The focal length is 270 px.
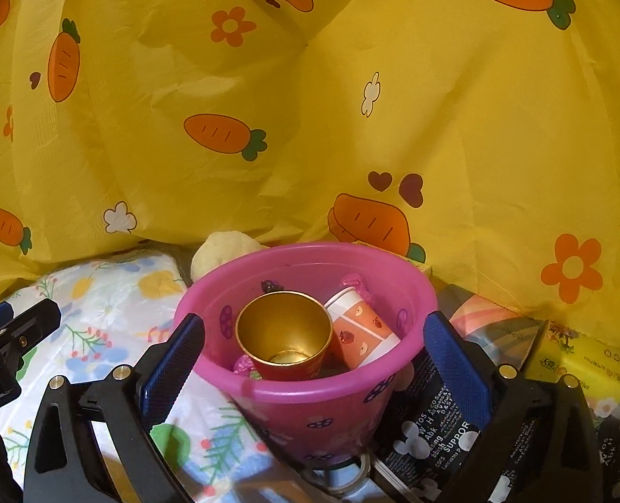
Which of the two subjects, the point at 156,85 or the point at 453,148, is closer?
the point at 453,148

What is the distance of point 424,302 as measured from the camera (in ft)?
0.682

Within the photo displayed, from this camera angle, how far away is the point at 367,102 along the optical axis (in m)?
0.343

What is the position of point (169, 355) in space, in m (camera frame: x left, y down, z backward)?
(0.048, 0.036, -0.077)

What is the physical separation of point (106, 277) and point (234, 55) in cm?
46.9

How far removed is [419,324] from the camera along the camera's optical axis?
18.1 centimetres

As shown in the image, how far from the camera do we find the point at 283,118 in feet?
1.585

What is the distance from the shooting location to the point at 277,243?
609 millimetres

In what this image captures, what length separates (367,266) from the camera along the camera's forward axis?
0.317 metres

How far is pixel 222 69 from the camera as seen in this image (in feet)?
1.305

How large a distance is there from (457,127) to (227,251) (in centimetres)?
38.7

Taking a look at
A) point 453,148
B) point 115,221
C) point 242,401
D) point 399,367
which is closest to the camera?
point 399,367

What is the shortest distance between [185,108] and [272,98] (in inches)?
6.79

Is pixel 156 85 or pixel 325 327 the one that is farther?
pixel 156 85

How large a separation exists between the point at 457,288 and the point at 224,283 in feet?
1.011

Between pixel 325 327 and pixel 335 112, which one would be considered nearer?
pixel 325 327

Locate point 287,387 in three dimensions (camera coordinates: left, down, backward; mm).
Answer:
(13, 79, -141)

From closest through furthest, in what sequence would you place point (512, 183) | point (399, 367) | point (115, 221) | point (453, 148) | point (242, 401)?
point (399, 367) < point (242, 401) < point (512, 183) < point (453, 148) < point (115, 221)

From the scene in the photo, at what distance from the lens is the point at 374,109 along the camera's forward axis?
33.0 cm

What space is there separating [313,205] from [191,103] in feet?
1.076

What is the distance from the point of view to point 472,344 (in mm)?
80

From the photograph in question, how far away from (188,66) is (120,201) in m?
0.281

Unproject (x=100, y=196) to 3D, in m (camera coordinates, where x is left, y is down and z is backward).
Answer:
(0.352, -0.089, -0.338)
